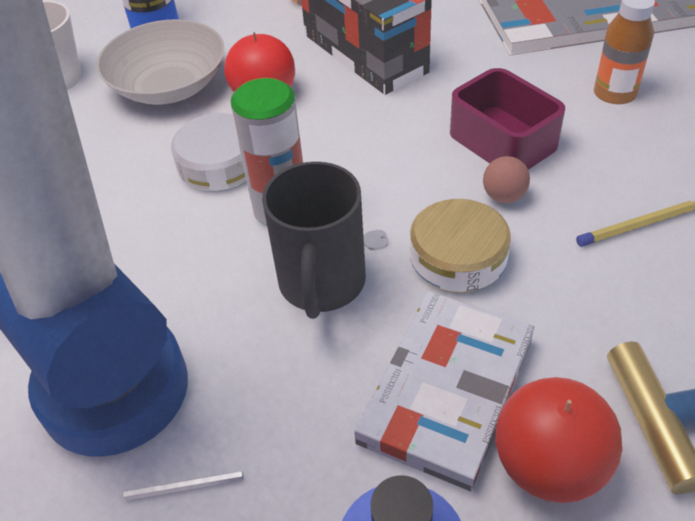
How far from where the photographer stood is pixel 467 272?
2.053 feet

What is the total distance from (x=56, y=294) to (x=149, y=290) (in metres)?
0.204

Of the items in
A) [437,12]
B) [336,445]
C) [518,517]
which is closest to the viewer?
[518,517]

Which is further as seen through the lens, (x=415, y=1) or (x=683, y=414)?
(x=415, y=1)

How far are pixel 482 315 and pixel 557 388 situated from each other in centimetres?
11.7

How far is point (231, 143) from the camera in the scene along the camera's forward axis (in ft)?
2.431

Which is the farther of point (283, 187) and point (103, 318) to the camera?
point (283, 187)

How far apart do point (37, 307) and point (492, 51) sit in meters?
0.603

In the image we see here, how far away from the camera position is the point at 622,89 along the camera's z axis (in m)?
0.789

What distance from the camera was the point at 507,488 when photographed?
53.4cm

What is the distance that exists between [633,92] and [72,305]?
0.602 meters

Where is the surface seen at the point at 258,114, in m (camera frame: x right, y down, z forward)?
(-0.071, -0.116, 0.612)

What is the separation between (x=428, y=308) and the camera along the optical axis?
614 mm

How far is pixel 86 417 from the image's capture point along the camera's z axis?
0.549 m

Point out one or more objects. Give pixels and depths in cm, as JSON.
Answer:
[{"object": "can", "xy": [459, 244], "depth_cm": 63.9}, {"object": "tray", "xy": [510, 111], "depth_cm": 79.5}]

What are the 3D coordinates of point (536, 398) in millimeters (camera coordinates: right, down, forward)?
(123, 90, 498)

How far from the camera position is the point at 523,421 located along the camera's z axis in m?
0.492

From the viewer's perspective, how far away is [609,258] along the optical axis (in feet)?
2.185
